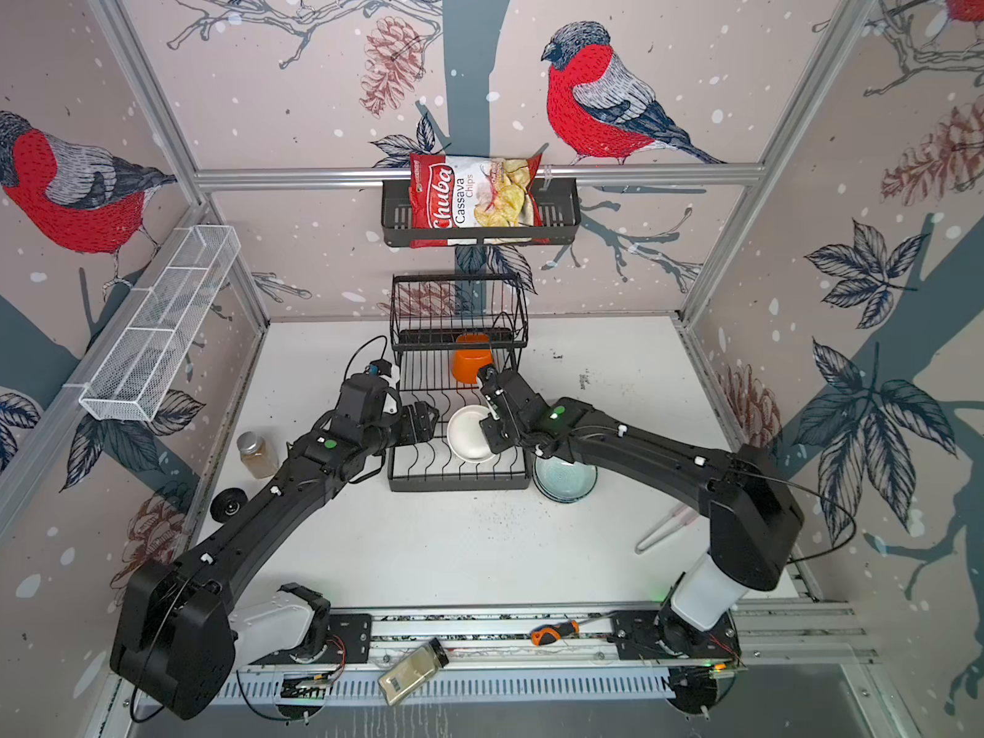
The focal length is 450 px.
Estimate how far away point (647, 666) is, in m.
0.718
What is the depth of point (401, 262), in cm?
115.2
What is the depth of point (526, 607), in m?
0.788
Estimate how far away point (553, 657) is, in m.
0.735
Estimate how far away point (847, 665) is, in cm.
72.8
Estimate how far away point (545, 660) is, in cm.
73.1
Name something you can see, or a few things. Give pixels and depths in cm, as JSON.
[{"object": "small jar with brown contents", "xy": [257, 456], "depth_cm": 87.8}, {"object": "orange handled screwdriver", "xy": [549, 634], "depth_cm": 73.5}, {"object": "red cassava chips bag", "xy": [456, 201], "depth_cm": 88.5}, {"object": "beige electronic box", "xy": [400, 681], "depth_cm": 67.6}]
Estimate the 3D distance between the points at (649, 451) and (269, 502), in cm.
43.9
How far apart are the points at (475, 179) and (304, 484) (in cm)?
64.3
